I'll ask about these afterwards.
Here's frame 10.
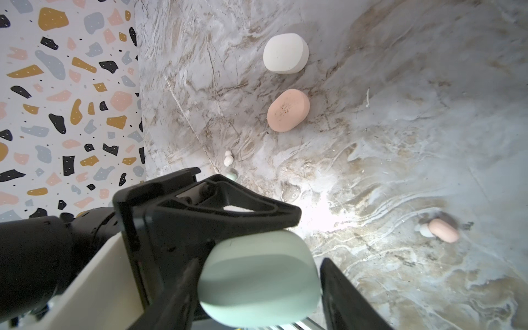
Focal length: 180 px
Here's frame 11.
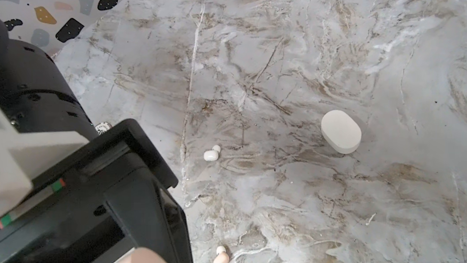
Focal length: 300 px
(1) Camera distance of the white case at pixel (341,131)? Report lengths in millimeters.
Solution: 401 mm
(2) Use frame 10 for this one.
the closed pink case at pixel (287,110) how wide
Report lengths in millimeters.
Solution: 61 mm
